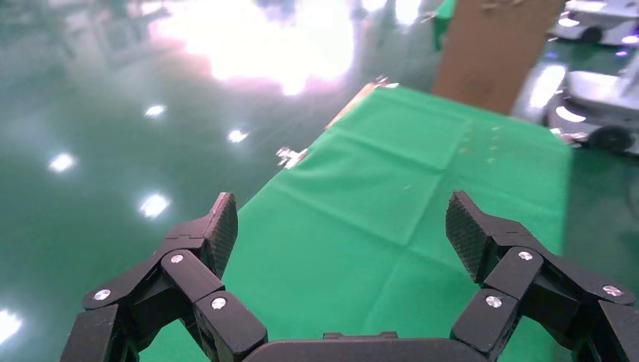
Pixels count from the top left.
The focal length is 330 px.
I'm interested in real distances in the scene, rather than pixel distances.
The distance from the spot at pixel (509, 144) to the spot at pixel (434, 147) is 23 centimetres.
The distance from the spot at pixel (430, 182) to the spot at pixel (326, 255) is 32 centimetres.
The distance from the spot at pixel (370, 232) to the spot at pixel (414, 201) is 14 centimetres.
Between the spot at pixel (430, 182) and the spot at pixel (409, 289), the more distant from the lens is the spot at pixel (430, 182).
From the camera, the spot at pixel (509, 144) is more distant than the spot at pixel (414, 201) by 19 centimetres.
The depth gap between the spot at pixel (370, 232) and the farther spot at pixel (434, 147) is 22 centimetres.
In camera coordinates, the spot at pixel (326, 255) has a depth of 60 centimetres.
